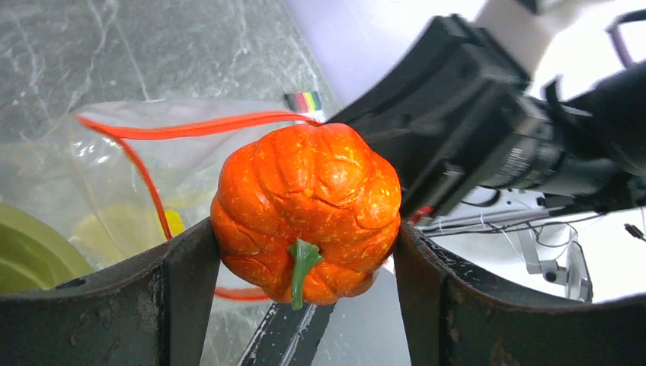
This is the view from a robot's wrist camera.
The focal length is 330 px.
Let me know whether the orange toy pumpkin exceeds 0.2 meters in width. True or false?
false

